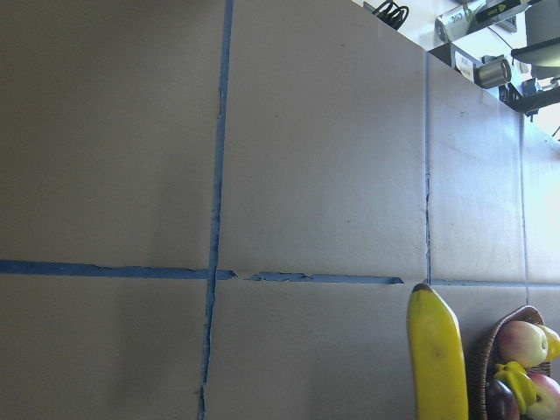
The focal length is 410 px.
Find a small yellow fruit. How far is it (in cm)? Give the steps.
Position in the image: (553, 339)
Edges: (547, 327), (554, 357)
Apparent size = √((554 − 547)² + (357 − 327)²) = 31 px
Physical size ≈ 5.6 cm
Depth = focal length × physical size / apparent size = 410 × 5.6 / 31 = 74.1 cm
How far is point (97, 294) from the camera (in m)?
0.34
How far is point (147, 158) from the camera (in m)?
0.37
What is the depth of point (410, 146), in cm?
65.5
